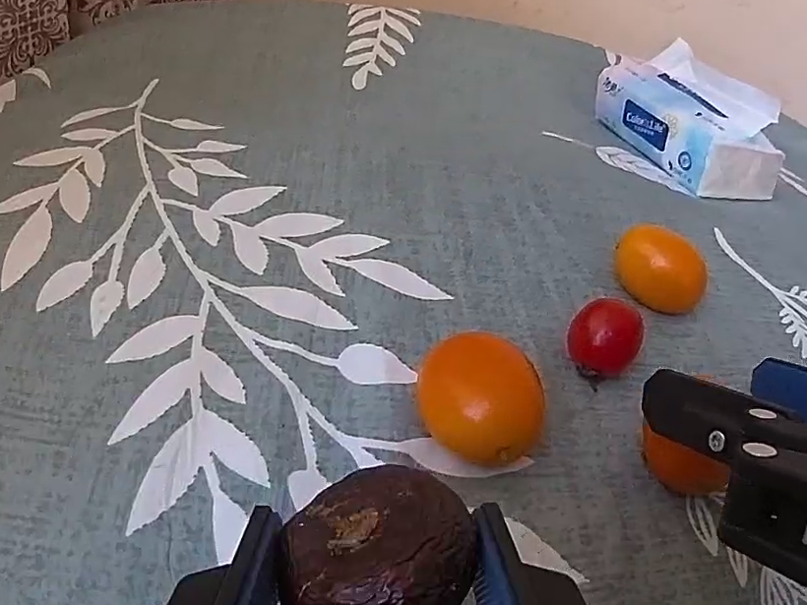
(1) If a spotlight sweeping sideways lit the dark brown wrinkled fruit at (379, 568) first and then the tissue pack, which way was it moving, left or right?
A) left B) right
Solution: B) right
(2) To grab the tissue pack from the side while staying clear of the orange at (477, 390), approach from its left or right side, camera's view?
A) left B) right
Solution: B) right
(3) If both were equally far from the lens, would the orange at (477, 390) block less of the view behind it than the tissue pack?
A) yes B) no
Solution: A) yes
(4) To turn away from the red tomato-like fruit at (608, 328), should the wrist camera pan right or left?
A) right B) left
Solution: B) left
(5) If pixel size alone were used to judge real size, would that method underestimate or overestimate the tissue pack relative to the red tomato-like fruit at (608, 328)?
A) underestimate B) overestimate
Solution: A) underestimate
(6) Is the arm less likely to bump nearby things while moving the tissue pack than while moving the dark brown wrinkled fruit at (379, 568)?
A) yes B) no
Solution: B) no
